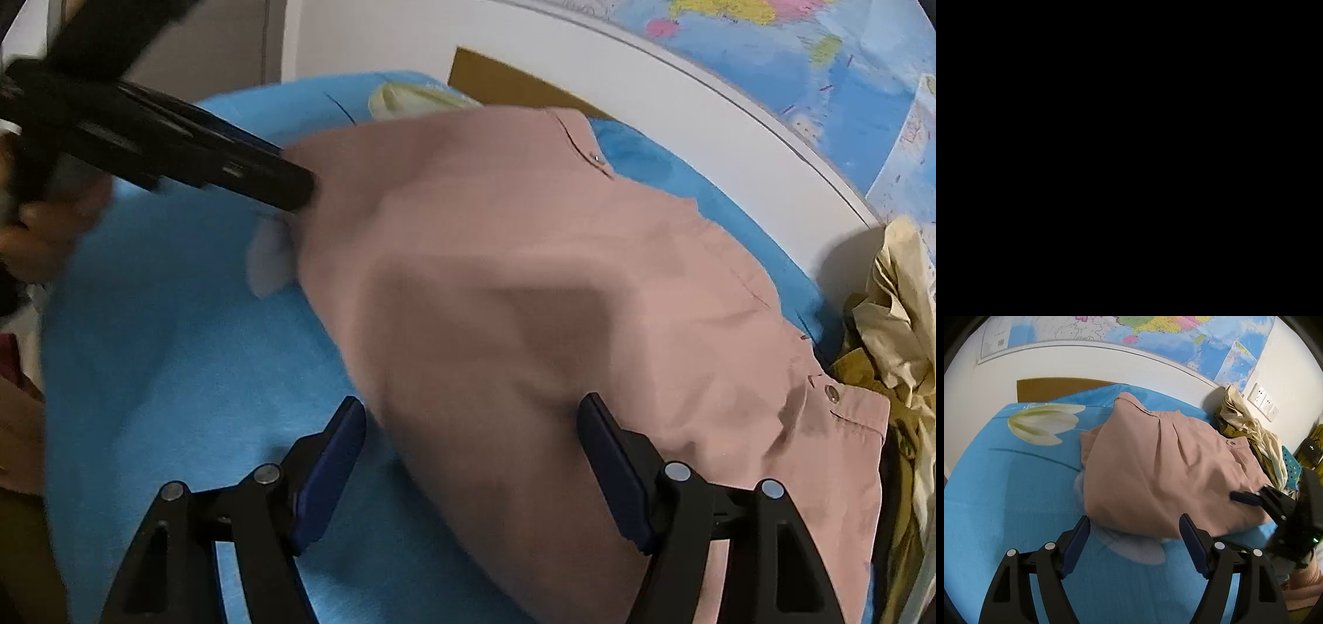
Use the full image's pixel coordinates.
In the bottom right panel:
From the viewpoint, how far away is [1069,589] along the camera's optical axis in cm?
8.7

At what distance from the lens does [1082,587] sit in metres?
0.092

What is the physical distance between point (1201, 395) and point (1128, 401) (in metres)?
0.284

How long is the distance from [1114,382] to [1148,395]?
10.1 centimetres

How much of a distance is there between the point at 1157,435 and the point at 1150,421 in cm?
3.7

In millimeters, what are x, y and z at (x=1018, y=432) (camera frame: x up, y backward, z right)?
(77, -172, -188)

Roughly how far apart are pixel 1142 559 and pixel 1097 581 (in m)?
0.047

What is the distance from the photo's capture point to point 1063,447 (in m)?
0.183

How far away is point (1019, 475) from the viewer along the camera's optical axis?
0.134m

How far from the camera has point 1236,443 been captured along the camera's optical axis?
0.316 meters

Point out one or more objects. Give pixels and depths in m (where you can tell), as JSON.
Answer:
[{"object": "pale tulip", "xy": [1043, 423], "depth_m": 0.201}, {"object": "blue bed sheet", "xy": [1003, 505]}, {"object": "brown headboard", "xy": [1050, 386], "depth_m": 0.281}, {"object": "white wall", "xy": [1085, 363], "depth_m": 0.264}, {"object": "coloured map", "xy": [1157, 333]}, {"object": "pink garment", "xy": [1157, 470]}]

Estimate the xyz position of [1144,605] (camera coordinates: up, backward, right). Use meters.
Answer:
(-0.111, -0.094, 0.009)

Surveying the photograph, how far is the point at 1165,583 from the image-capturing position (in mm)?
113

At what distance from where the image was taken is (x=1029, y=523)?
110 mm

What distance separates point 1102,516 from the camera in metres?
0.120

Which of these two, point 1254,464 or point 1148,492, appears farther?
point 1254,464

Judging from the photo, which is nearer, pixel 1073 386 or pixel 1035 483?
pixel 1035 483
